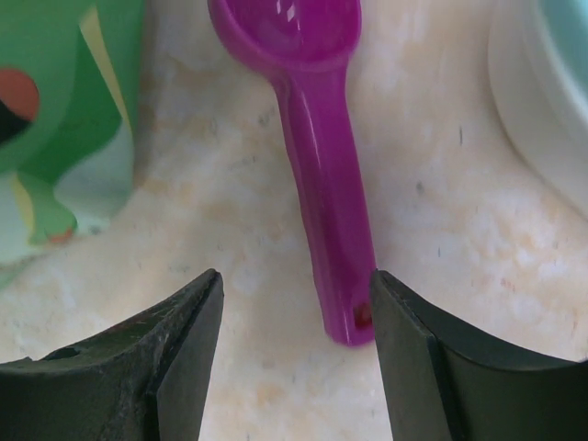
| straight-line distance the purple scoop at [324, 184] to the point at [394, 194] | 4.0 centimetres. |
| straight-line distance the point at [176, 73] to the point at [509, 99] | 14.6 centimetres. |
| straight-line distance the point at [455, 40] to the point at [210, 137] | 12.3 centimetres. |
| straight-line distance the point at [216, 225] to the point at [150, 92] | 7.1 centimetres. |
| viewer distance to the purple scoop at [324, 184] | 16.3 centimetres. |
| range to the point at [509, 99] | 14.6 centimetres. |
| distance camera to the point at [150, 92] | 19.2 centimetres. |
| the point at [394, 194] z-depth | 18.4 centimetres. |
